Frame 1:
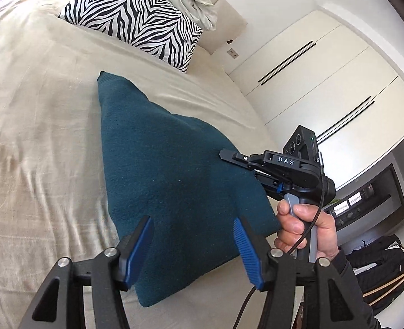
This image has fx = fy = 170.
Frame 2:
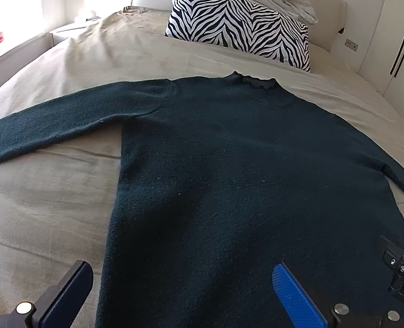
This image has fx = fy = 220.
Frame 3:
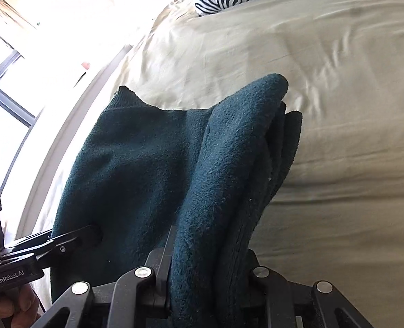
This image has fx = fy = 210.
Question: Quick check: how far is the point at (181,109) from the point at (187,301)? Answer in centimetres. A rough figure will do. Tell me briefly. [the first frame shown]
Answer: Looks like 40 cm.

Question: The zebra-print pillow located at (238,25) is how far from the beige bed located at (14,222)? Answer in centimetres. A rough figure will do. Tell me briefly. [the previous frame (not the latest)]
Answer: ~90 cm

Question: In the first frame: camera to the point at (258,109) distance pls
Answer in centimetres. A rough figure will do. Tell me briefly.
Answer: 192 cm.

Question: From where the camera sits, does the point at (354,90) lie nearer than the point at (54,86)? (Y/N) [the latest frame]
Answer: Y

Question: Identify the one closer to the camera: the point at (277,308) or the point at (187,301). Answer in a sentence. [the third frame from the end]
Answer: The point at (277,308) is closest.

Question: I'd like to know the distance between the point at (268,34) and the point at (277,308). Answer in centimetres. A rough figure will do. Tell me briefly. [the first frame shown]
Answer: Roughly 257 cm.

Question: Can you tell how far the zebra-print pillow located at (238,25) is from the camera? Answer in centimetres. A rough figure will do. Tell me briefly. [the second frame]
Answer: Roughly 73 cm from the viewpoint.

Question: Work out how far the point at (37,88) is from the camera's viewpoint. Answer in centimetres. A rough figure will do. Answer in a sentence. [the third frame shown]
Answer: Its depth is about 170 cm.

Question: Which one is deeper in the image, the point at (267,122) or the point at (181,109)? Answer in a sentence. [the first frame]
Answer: It would be the point at (267,122).

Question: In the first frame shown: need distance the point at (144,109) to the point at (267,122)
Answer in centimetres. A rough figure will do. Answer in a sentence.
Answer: The distance is about 188 cm.

